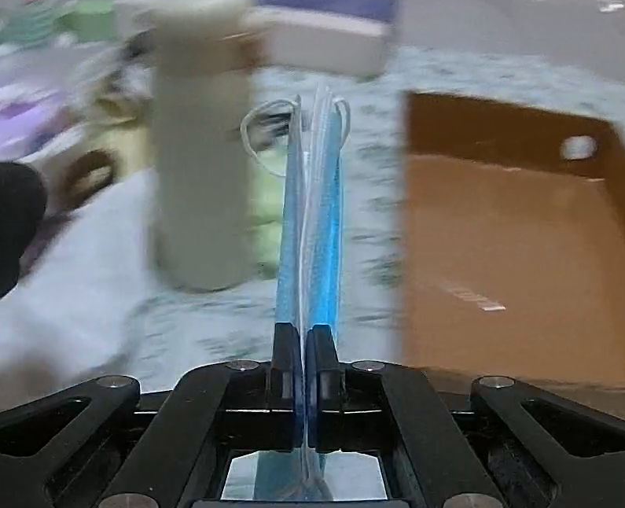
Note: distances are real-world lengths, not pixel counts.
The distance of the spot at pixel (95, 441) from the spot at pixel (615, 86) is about 92 centimetres.
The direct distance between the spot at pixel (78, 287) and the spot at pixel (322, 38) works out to 47 centimetres.
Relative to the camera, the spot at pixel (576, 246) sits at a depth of 44 centimetres.
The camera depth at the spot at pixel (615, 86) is 80 centimetres.
